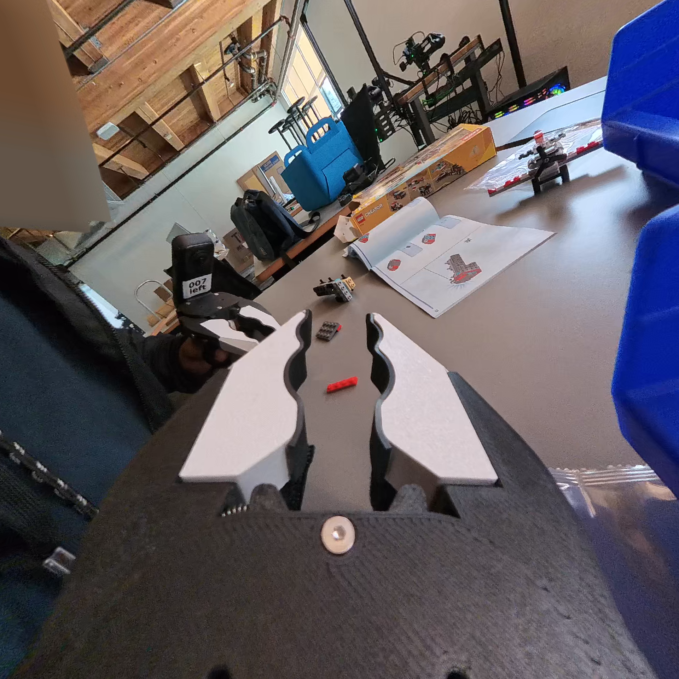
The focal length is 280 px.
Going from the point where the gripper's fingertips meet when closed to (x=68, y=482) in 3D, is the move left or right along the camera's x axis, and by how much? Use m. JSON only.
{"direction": "left", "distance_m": 0.190}

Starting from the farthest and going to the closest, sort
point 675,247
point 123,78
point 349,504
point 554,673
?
point 123,78 → point 349,504 → point 675,247 → point 554,673

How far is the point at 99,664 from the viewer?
0.04 metres

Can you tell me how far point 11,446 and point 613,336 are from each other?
0.32m

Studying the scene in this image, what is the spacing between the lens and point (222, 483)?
6.2 cm

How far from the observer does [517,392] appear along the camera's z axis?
0.17 m

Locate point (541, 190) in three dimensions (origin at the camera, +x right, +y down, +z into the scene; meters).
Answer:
(0.222, -0.164, 0.313)

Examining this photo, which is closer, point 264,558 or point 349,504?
point 264,558

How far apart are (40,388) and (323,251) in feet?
1.91

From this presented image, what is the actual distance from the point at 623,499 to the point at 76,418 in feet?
0.99

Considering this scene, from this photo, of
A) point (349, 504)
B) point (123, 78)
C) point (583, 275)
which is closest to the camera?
point (349, 504)

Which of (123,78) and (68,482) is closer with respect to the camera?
(68,482)

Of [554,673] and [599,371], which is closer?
[554,673]

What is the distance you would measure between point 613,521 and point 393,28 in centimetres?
462.0

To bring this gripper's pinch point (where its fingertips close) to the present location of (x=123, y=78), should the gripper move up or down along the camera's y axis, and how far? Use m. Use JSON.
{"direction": "up", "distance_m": 3.145}

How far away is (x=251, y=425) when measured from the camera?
0.07 m

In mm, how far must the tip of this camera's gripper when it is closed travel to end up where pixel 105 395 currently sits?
211

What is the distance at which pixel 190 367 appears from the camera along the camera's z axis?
1.234 feet

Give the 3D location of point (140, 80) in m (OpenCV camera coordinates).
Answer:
(-2.443, -3.186, 3.499)

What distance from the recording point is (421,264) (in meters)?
0.34

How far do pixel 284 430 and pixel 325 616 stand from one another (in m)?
0.04

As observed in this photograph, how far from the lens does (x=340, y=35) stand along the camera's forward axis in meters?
3.79

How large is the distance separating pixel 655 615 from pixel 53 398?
1.006ft

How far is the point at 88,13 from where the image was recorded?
2.99 m

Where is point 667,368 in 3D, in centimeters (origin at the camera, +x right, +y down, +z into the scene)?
(9.5, 0.8, 8.3)

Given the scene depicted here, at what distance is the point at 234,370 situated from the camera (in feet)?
0.31

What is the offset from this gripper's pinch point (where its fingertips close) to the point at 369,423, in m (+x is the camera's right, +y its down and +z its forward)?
(0.024, 0.078, 0.060)
